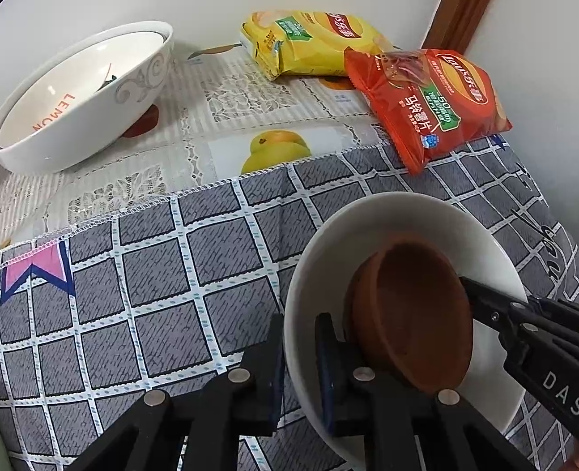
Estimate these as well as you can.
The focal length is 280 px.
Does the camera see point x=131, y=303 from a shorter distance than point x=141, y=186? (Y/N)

Y

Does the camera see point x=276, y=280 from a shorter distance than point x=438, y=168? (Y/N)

Y

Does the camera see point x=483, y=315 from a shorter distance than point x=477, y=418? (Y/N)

N

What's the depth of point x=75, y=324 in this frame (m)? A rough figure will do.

0.12m

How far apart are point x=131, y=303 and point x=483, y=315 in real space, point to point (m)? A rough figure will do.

0.19m

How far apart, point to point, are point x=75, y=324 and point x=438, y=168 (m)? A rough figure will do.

0.30m

